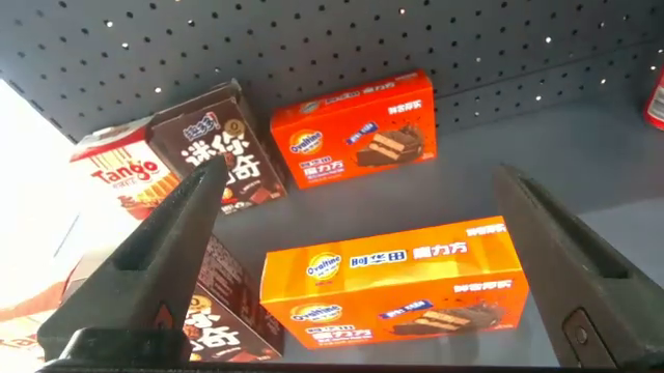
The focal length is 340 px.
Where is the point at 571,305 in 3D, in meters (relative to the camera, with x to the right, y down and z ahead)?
(0.058, 0.028, 0.081)

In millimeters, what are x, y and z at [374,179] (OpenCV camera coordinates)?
(50, -13, 415)

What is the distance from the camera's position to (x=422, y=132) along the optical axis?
1.261 ft

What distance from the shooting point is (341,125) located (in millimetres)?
372

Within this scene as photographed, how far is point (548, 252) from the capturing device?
0.297 feet

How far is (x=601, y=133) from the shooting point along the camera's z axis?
373 millimetres

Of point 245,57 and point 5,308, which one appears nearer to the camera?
point 5,308

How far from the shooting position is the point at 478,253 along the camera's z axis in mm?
208

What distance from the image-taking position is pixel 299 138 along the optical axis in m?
0.379

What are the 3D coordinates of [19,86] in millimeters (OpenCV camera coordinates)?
(-339, -112, 363)

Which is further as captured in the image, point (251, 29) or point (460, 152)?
point (460, 152)

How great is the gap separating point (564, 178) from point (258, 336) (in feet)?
1.088

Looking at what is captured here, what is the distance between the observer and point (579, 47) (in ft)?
1.207

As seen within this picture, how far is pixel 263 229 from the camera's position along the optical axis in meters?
0.408

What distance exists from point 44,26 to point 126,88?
0.275 feet

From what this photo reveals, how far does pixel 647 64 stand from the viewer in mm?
389

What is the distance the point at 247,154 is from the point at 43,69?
22.9 cm

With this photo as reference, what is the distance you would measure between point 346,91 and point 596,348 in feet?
1.120

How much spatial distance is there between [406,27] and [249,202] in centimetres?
27.2

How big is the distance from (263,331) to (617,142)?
0.405 m
